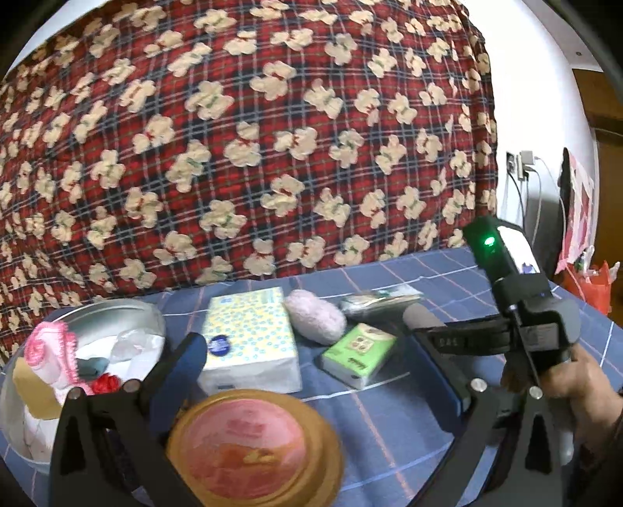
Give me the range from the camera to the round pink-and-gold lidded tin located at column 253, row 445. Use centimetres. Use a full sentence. Relative to the camera, the round pink-and-gold lidded tin located at column 253, row 445 sits at a depth of 10.8 cm.
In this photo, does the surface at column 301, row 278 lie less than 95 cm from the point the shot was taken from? yep
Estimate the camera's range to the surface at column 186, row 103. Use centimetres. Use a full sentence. The surface at column 186, row 103 is at a depth of 28.0 cm.
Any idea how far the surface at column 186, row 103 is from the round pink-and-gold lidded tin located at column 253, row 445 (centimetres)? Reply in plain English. Straight-line distance, the surface at column 186, row 103 to the round pink-and-gold lidded tin located at column 253, row 445: 43.4 cm.
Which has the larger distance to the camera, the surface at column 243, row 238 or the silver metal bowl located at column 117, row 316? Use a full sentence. Between the surface at column 243, row 238 and the silver metal bowl located at column 117, row 316, the object deeper in the scene is the surface at column 243, row 238.
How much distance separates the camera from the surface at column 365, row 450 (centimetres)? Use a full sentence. From the viewpoint of this photo, the surface at column 365, row 450 is 14.0 cm away.
